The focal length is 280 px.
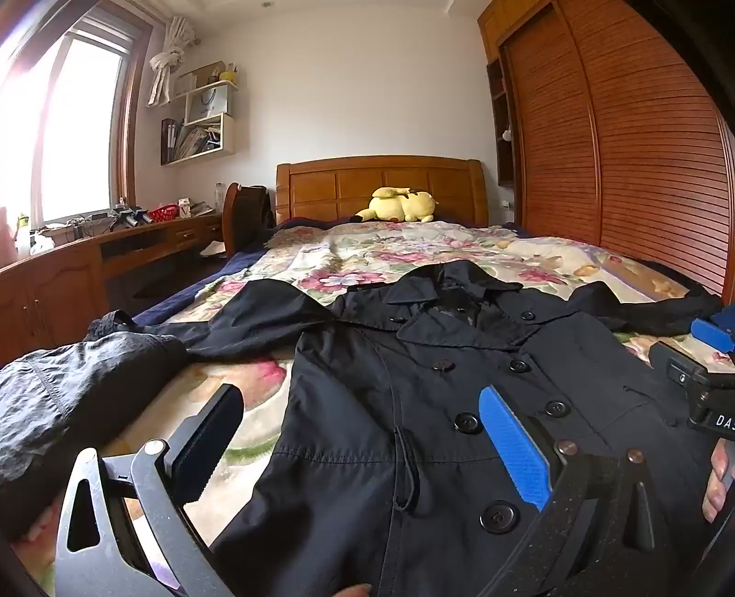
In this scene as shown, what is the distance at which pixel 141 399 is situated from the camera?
23.2cm

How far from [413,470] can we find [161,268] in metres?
1.515

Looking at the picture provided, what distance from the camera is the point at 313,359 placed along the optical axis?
30.8 centimetres

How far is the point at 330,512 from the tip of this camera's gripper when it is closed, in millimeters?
91

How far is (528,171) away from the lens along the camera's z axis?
1248 millimetres

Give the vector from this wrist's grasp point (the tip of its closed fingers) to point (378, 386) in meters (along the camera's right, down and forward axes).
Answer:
(0.019, 0.041, 0.141)

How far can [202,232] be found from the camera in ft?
4.777

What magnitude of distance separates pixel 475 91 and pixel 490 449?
2216 mm

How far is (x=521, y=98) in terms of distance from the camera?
1.076m

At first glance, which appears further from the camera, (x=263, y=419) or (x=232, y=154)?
(x=232, y=154)

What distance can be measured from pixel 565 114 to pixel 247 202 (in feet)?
5.081

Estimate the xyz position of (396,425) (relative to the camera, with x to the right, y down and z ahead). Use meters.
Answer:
(0.030, 0.094, 0.215)

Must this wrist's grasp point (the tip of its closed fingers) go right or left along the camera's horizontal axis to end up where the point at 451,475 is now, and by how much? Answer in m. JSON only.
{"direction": "right", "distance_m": 0.062}

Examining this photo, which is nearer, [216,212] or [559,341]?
[559,341]

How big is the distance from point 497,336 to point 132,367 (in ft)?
1.421

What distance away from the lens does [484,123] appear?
1.543 m

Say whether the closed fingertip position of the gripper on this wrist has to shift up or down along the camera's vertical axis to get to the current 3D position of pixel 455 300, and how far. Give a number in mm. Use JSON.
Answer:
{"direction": "up", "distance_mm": 49}

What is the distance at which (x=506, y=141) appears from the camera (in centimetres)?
147.5

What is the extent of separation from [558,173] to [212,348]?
1478 millimetres

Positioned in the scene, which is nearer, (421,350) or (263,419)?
(263,419)

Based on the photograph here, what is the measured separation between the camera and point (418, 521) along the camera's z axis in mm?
128

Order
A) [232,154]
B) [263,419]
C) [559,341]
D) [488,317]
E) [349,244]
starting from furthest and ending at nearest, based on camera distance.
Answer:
[232,154] → [349,244] → [488,317] → [559,341] → [263,419]

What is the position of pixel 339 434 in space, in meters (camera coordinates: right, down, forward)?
(-0.016, 0.099, 0.209)

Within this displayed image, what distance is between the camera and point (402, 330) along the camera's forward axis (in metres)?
0.351

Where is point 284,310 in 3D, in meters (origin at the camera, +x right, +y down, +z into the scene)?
(-0.100, 0.002, 0.369)

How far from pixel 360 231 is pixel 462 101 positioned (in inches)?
51.32

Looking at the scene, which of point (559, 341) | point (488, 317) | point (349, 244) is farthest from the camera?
point (349, 244)
